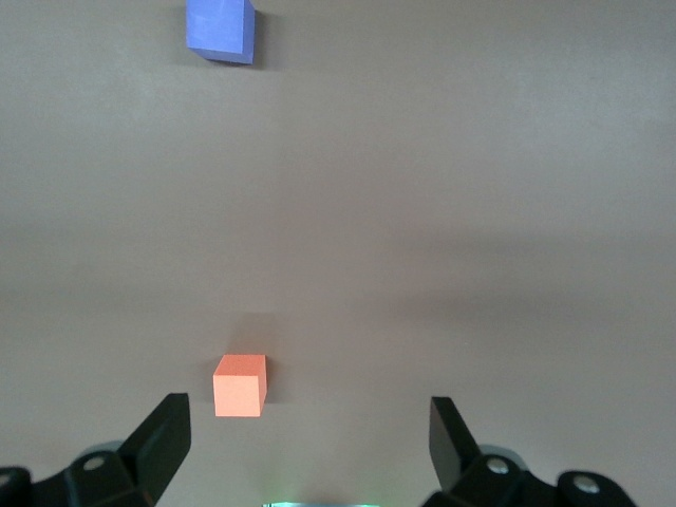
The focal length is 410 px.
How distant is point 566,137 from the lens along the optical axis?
0.523 meters

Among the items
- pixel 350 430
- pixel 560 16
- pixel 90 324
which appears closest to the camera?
pixel 560 16

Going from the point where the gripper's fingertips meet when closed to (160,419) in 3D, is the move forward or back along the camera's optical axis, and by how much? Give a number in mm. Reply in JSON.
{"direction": "back", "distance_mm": 34}

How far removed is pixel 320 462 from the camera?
2.104 ft

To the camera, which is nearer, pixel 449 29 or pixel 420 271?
pixel 449 29

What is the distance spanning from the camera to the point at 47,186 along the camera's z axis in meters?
0.522

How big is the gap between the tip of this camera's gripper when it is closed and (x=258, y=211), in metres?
0.404

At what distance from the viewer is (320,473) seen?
64.7 centimetres

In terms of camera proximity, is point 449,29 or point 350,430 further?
point 350,430

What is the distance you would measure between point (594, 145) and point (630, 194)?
88 millimetres

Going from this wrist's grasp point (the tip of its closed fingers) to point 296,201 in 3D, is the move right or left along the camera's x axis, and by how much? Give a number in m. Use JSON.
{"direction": "left", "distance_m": 0.047}

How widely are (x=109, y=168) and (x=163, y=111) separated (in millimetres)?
103

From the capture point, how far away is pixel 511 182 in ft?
1.759

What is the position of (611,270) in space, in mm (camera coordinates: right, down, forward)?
(381, 22, 571)

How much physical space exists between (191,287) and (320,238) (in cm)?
19.1

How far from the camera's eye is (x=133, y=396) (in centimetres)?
60.3

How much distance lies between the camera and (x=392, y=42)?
19.27 inches

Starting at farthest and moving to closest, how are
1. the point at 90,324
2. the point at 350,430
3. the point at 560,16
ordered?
the point at 350,430 > the point at 90,324 > the point at 560,16

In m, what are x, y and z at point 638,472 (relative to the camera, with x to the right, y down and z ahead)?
(0.484, 0.354, 0.659)

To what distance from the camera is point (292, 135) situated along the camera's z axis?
0.514m

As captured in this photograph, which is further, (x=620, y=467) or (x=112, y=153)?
(x=620, y=467)

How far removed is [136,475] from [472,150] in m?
0.509

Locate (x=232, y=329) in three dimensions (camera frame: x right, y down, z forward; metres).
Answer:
(-0.153, 0.105, 0.580)

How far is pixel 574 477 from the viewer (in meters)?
0.101

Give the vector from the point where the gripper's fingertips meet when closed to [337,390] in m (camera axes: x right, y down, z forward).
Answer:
(0.006, 0.142, 0.445)

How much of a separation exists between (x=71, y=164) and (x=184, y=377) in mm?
327

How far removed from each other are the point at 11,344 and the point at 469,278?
0.655 meters
